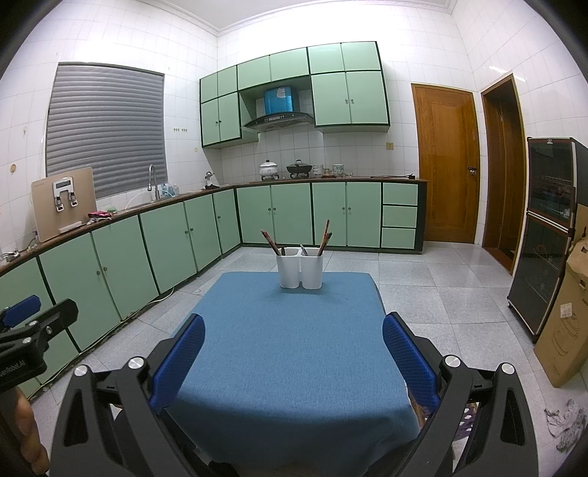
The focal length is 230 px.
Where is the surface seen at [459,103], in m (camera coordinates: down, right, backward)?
(-1.765, 2.107, -1.919)

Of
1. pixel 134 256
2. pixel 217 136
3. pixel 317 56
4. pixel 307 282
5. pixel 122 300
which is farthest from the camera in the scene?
pixel 217 136

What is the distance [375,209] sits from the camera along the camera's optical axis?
222.1 cm

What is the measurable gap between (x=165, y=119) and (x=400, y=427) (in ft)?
10.019

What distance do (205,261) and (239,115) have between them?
71.24 inches

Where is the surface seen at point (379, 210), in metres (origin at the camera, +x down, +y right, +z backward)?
(-0.299, 0.882, -2.207)

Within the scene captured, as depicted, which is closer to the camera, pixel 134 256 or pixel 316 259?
pixel 316 259

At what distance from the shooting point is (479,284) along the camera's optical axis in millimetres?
1446

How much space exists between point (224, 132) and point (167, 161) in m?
0.807

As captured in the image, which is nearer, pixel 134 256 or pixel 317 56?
pixel 134 256

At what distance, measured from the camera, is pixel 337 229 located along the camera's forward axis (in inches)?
95.44

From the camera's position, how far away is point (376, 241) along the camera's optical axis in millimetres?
2316

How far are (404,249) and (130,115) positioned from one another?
10.653 ft

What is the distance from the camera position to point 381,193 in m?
2.152

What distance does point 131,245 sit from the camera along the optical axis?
1.362m

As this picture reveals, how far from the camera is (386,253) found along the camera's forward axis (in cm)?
230.7

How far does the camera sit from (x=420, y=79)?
2006 millimetres

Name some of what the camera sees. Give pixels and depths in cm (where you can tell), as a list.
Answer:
- range hood (279, 119): 231.9 cm
- wooden door (447, 163): 225.1 cm
- cardboard box (565, 313)
